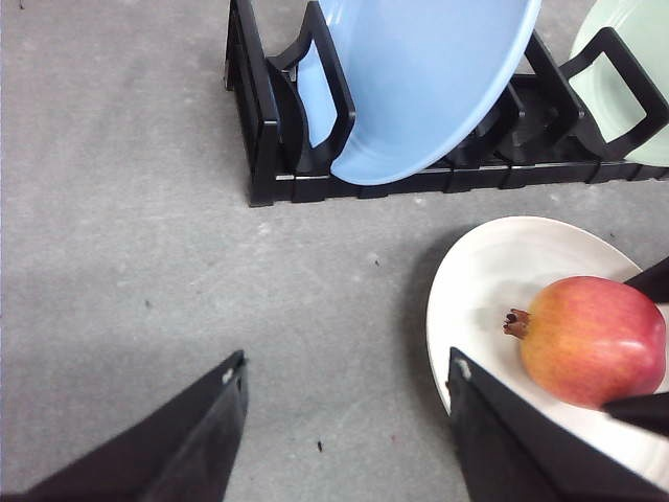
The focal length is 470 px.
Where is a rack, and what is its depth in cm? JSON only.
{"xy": [272, 157], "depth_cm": 28.8}
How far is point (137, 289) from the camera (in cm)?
27.6
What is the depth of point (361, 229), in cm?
34.0
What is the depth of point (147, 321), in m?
0.269
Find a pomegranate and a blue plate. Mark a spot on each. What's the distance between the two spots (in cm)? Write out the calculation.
Pomegranate: at (596, 340), depth ≈ 25.4 cm
Blue plate: at (418, 84), depth ≈ 30.8 cm
Gap across the image ≈ 17.8 cm
Depth gap = 30.8 - 25.4 = 5.4 cm
Total distance = √(gap across the image² + depth gap²) = √(17.8² + 5.4²) = 18.6 cm
